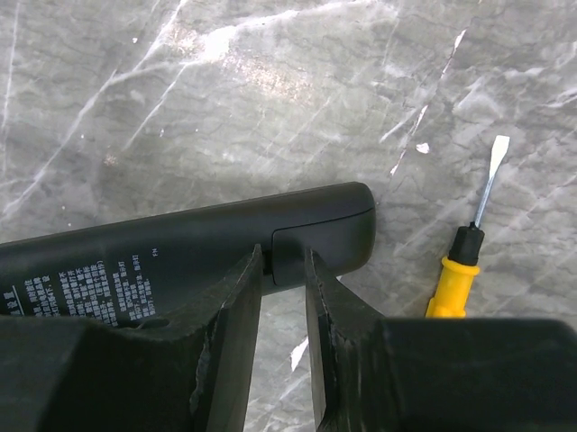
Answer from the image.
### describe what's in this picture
Two dark gripper fingers reach over a long black object with printed white text, with a yellow and black flathead screwdriver to the right on a grey marbled surface.

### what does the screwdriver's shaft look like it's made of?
Metal

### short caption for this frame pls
Gripper over a black device beside a screwdriver

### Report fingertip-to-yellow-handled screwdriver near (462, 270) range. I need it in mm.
98

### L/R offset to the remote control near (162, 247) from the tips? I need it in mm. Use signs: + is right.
-45

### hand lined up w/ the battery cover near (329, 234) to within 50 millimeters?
yep

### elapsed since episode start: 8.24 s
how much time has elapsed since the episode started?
8.24 s have elapsed since the episode started.

